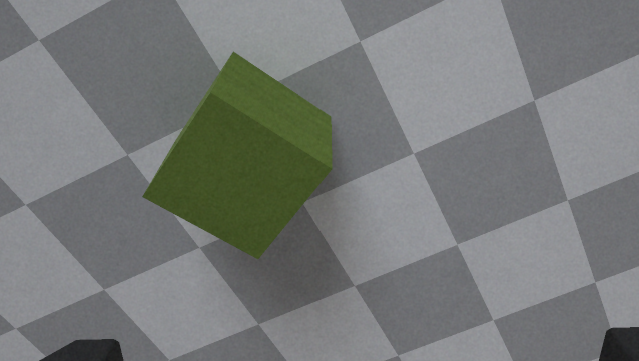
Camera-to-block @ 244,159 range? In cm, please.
9.4 centimeters.
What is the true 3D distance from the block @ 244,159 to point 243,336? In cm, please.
7.1 centimeters.
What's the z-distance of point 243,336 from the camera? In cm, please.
14.8 centimeters.
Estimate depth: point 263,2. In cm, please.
10.5 centimeters.
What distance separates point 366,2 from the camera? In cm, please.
10.4 centimeters.
